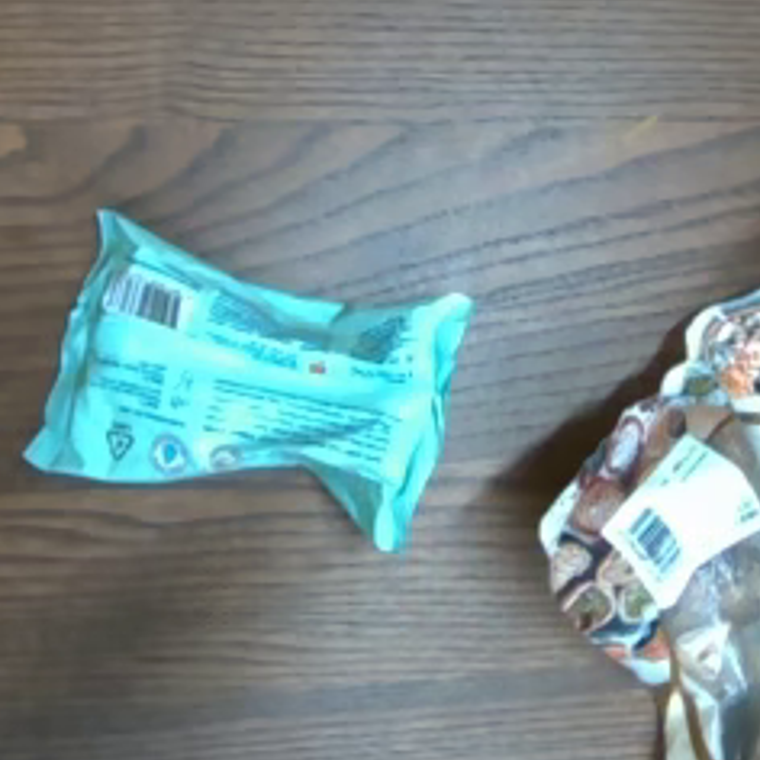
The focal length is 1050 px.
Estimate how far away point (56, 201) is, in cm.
35.0
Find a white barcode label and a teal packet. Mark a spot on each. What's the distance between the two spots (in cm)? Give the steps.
White barcode label: at (690, 513), depth ≈ 35.0 cm
Teal packet: at (223, 378), depth ≈ 32.1 cm
Gap in the image plane ≈ 15.9 cm
Depth gap = 35.0 − 32.1 = 2.9 cm
Total distance = √(gap in the image plane² + depth gap²) = √(15.9² + 2.9²) = 16.2 cm
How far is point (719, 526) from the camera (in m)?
0.352
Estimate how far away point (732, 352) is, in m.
0.370
